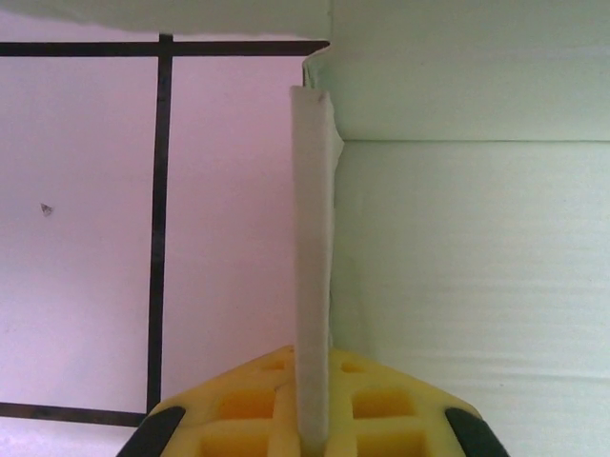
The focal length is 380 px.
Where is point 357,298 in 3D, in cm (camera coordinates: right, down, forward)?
(1.3, 1.7, 9.2)

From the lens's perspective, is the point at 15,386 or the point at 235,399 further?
the point at 15,386

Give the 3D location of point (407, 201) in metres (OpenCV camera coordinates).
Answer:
(0.025, -0.007, 0.091)

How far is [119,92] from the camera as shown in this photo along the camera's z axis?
10.1 cm

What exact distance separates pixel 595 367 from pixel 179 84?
126mm

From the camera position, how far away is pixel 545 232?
88 mm

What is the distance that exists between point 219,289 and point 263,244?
1.7 cm

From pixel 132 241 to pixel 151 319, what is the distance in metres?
0.022

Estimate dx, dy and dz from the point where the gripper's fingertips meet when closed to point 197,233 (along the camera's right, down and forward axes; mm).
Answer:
(-29, -33, 6)

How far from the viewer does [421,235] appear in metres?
0.091

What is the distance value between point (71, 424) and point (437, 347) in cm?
10.0

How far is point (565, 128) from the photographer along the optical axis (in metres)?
0.085

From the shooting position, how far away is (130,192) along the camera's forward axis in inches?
3.97

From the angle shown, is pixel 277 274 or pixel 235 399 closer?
pixel 235 399

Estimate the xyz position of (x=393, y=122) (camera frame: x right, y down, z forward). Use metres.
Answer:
(0.021, -0.025, 0.088)

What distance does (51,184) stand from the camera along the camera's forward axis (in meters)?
0.103

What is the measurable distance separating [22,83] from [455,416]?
13.2 cm

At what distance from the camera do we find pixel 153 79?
3.95 inches

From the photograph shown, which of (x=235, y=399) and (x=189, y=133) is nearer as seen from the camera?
(x=235, y=399)

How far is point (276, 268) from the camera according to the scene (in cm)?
9.8

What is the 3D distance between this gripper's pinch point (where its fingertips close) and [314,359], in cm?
4.1

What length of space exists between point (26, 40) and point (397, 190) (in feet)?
0.358

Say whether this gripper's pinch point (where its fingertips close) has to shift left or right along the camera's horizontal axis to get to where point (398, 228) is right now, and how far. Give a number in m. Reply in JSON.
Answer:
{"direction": "right", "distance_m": 0.022}

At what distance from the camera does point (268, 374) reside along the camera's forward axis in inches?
2.99
